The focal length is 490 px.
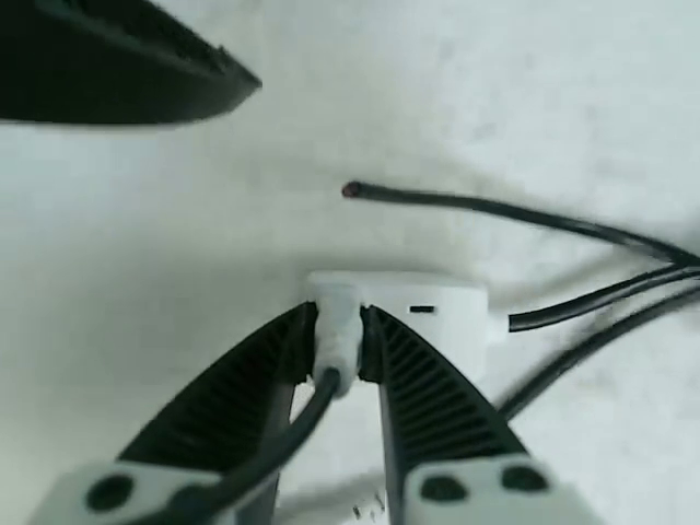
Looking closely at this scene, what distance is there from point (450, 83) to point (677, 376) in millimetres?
108

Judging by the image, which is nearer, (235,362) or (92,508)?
(92,508)

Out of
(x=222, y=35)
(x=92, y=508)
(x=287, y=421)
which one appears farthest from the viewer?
(x=222, y=35)

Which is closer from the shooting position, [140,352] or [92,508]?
[92,508]

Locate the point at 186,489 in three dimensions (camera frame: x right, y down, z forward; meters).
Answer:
(-0.026, 0.033, 0.073)

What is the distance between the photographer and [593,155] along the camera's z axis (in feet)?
0.452

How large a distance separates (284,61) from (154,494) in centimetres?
10.6

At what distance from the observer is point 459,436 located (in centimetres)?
8.8

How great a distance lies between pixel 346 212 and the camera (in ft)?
0.448

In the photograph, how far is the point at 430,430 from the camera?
9.1 centimetres

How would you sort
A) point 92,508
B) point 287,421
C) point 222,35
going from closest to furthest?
point 92,508 < point 287,421 < point 222,35

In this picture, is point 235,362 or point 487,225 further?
point 487,225

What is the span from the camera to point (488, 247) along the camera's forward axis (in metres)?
0.140

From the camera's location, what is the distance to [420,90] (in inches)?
5.27

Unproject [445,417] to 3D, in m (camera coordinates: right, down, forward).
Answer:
(0.016, 0.029, 0.094)

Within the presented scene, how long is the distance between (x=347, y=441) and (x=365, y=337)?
0.037 m

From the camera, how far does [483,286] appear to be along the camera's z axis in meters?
0.141

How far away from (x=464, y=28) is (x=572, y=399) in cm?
10.9

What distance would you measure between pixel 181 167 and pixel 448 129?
73 mm

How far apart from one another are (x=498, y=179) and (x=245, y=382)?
86mm

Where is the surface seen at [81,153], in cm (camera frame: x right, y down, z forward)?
(-7.4, -2.9, 13.1)

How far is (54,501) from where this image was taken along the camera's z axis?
0.229ft

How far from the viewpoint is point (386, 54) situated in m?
0.133
